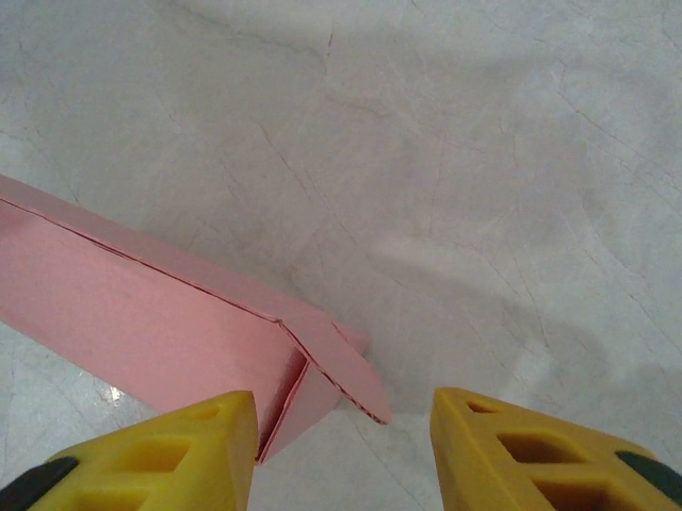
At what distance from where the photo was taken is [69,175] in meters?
0.274

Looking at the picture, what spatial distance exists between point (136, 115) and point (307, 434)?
9.06 inches

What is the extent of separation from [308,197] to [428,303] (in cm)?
9.1

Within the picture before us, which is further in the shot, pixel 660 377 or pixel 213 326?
pixel 660 377

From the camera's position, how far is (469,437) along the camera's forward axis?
0.225 ft

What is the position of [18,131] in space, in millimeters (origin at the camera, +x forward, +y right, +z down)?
(291, -223, -88)

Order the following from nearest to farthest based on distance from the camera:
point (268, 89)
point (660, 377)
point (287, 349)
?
point (287, 349)
point (660, 377)
point (268, 89)

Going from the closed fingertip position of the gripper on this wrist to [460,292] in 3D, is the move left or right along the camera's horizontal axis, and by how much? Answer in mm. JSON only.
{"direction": "right", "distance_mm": 63}

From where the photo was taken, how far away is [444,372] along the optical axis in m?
0.207

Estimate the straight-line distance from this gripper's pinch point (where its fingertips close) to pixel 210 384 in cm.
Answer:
4.6

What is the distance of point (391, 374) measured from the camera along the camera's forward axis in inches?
8.28

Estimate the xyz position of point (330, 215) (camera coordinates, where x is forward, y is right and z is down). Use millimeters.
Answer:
(238, -3, -23)

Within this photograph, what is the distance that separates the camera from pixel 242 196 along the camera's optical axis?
0.820 feet

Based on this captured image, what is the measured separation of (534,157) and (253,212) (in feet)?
0.529

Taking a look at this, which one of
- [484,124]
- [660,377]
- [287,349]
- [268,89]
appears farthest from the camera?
[268,89]

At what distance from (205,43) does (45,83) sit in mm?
122

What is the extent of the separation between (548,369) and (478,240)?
7.2 centimetres

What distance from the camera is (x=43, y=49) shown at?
30.9 centimetres

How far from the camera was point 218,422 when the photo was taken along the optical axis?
75 millimetres

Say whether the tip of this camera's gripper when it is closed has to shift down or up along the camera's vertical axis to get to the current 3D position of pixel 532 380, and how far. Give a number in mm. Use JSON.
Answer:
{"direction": "down", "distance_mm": 24}

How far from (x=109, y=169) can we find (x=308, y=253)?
0.148 metres

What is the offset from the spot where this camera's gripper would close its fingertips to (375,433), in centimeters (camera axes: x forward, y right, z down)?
(11.1, 1.8, 5.2)

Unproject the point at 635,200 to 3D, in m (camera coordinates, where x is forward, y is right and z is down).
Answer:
(0.215, 0.155, -0.029)

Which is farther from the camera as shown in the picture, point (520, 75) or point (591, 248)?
point (520, 75)

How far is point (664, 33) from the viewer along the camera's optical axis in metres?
0.237

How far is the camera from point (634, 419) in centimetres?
18.9

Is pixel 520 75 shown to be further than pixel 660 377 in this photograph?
Yes
